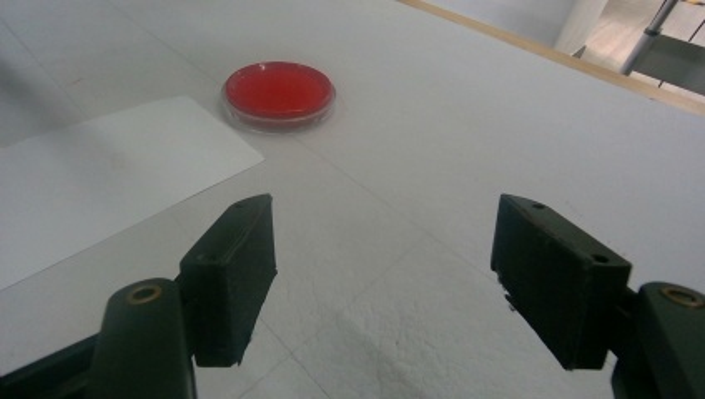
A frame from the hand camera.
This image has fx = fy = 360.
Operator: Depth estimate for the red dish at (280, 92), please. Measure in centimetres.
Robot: ~25.4 cm
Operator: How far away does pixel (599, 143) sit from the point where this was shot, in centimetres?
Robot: ~27.0 cm
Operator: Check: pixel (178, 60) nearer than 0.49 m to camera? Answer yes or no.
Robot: Yes
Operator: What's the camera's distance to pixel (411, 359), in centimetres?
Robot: ~14.3 cm
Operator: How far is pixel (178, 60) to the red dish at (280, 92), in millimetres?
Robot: ~112 mm
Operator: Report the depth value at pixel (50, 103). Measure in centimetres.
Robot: ~24.1 cm
